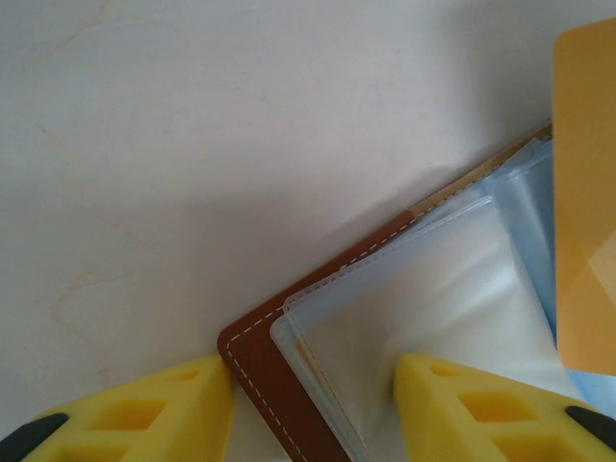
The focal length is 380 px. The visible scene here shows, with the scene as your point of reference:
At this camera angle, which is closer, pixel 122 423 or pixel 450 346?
pixel 122 423

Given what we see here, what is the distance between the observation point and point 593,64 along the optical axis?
7.0 cm

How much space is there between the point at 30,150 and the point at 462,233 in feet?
0.318

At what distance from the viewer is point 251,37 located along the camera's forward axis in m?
0.082

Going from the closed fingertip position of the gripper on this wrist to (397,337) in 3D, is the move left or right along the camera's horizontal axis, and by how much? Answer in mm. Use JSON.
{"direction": "right", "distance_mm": 20}

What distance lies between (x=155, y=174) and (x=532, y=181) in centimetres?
8.8

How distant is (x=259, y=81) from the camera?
0.084 m

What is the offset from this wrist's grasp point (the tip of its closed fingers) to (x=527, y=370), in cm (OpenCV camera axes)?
(5.5, 0.1, 0.3)

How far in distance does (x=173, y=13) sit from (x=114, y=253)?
53 mm

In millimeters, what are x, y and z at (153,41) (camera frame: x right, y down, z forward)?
(-33, -40, 79)

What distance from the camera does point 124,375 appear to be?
0.087m

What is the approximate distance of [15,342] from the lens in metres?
0.082

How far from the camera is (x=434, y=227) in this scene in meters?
0.090

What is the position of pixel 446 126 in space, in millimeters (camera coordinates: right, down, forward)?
(34, -25, 92)

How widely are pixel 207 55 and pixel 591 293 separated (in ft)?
0.324

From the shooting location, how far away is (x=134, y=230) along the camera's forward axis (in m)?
0.083

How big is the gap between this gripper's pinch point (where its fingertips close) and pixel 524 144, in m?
0.078

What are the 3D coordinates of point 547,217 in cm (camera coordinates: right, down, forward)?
(5.8, -0.3, 9.1)

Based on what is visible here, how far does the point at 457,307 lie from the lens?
0.092m

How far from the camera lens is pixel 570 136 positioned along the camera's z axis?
7.6cm

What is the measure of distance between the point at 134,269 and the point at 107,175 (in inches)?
0.84

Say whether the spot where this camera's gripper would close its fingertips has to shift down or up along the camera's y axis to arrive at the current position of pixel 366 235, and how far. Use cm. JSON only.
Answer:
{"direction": "up", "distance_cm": 3.4}

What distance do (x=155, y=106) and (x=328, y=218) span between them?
4.6 cm
